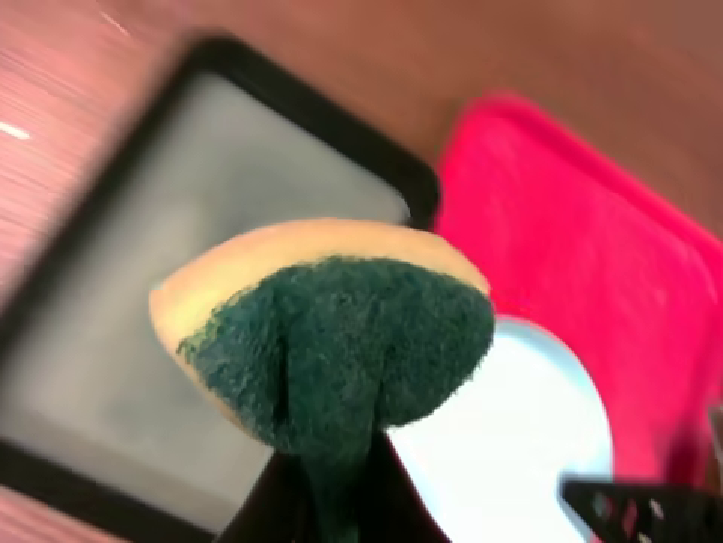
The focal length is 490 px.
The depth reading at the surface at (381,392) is 82 millimetres.
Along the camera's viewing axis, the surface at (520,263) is 383 millimetres out.
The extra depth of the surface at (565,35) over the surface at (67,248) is 164 millimetres.
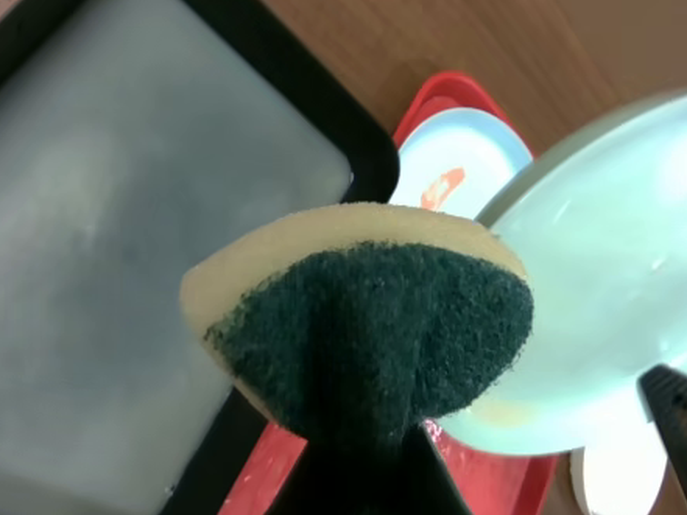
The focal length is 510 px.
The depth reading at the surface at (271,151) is 298 millimetres.
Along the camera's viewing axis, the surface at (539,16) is 453 millimetres out.
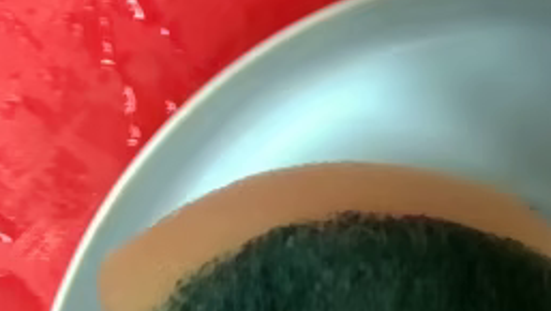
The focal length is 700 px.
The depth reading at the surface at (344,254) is 75 millimetres.
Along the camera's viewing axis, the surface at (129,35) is 138 millimetres out.
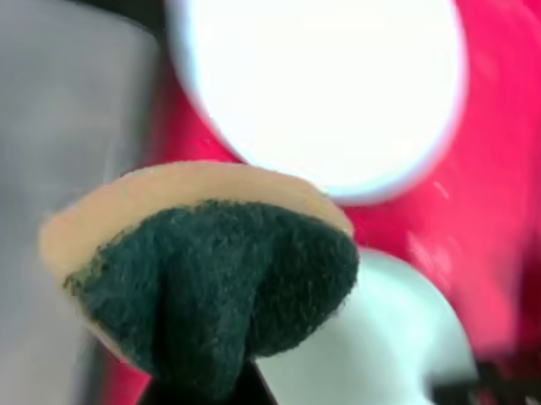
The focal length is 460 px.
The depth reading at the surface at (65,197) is 217 millimetres.
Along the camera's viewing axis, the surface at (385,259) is 299 millimetres out.
